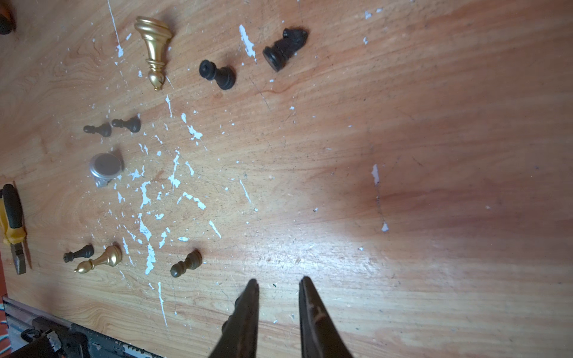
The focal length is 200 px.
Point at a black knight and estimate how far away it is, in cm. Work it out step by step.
Location: (285, 46)
Edge pixels: (268, 63), (304, 29)
Size in the image = √((304 − 268)² + (63 − 29)²) = 50 px
Actual size ≈ 3.3 cm
Distance from the camera = focal length × actual size ÷ size in the image = 200 × 3.3 ÷ 50 = 13.2 cm
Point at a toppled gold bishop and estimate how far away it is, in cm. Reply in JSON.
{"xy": [153, 46], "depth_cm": 18.8}
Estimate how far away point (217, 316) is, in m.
0.20
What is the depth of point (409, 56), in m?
0.12
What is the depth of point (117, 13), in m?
0.23
